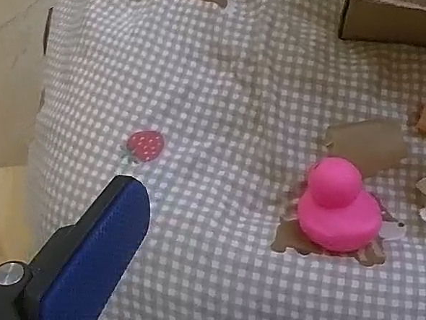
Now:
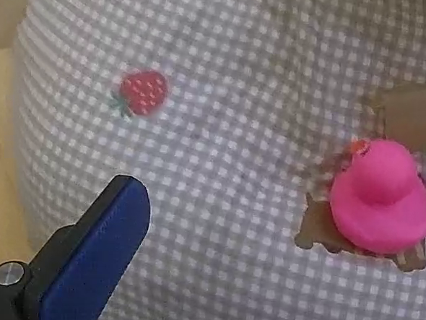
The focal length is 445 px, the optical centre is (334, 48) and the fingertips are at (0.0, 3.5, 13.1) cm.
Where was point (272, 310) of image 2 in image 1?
[256, 305]
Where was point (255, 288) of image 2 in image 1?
[240, 287]
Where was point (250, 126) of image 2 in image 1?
[231, 168]
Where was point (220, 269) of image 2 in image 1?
[210, 272]
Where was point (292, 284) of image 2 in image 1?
[271, 280]
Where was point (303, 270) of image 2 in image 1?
[279, 268]
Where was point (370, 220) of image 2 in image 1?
[330, 222]
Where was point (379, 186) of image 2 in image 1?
[333, 191]
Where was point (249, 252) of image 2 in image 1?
[233, 257]
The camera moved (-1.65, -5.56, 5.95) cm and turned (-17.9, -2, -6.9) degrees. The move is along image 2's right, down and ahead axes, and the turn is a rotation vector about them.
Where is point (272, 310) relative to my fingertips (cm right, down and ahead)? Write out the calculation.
In image 1: (256, 305)
Lens distortion: significant, but it mostly cancels in the depth
With the camera's turn undone = (256, 305) rotated by (17.9, 2, 6.9) degrees = (261, 134)
Parallax in y = 134 - 310 = -176 px
Pixels from centre = 134 - 48 = 86 px
Depth = (focal length · move down - pixels from centre · move ahead) / parallax = (445 · (-5.56) - 86 · 5.95) / (-176) = (-2474.2 - 511.7) / (-176) = -2985.9 / (-176) = 17.0 cm
Right of the camera ≈ -2.7 cm
Down from the camera ≈ 11.5 cm
From the fingertips = (right, down, depth) - fingertips = (-2.7, 11.5, 17.0) - (0.0, 3.5, 13.1) = (-2.7, 8.0, 3.9) cm
Would closing now pinch that exact spot? no
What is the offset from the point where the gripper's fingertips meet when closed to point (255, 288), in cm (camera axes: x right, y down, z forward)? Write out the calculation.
In image 1: (240, 287)
Lens distortion: significant, but it mostly cancels in the depth
With the camera's turn undone = (240, 287) rotated by (17.9, 2, 6.9) degrees = (248, 118)
Parallax in y = 118 - 288 = -170 px
Pixels from centre = 118 - 48 = 70 px
Depth = (focal length · move down - pixels from centre · move ahead) / parallax = (445 · (-5.56) - 70 · 5.95) / (-170) = (-2474.2 - 416.5) / (-170) = -2890.7 / (-170) = 17.0 cm
Right of the camera ≈ -3.4 cm
Down from the camera ≈ 10.3 cm
From the fingertips = (right, down, depth) - fingertips = (-3.4, 10.3, 17.0) - (0.0, 3.5, 13.1) = (-3.4, 6.8, 3.9) cm
Would closing now pinch that exact spot? no
